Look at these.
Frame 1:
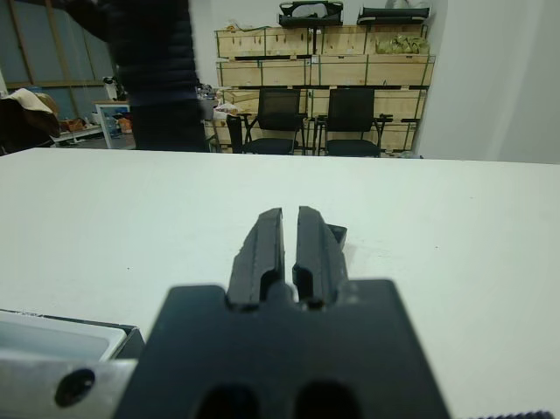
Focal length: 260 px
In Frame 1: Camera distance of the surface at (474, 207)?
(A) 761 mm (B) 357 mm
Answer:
(B)
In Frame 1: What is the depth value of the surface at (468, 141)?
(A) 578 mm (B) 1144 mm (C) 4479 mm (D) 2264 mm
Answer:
(D)
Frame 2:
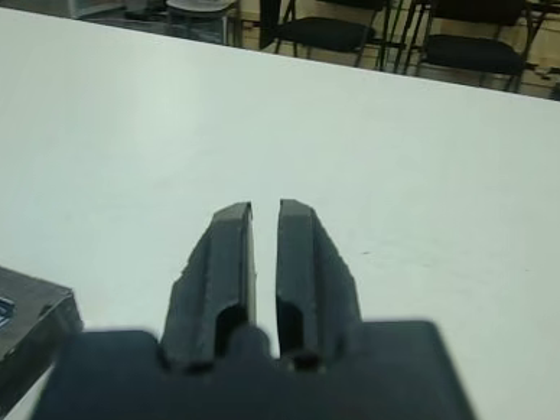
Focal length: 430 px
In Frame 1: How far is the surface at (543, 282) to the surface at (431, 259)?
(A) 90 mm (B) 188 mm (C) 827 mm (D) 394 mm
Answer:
(A)
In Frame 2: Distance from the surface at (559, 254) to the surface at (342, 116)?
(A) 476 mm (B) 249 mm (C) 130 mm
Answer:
(B)
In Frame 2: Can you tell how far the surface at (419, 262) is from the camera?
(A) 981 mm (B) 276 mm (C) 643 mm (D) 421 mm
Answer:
(B)
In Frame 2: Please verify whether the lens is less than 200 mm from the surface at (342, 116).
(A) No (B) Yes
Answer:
(A)
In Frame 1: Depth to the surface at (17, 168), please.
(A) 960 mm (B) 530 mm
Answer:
(B)
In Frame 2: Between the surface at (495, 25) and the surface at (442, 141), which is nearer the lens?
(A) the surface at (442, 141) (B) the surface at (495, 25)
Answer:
(A)
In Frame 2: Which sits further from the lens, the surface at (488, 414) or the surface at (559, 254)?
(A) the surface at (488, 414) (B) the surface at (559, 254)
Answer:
(B)
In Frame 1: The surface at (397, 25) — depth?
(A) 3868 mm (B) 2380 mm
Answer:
(B)
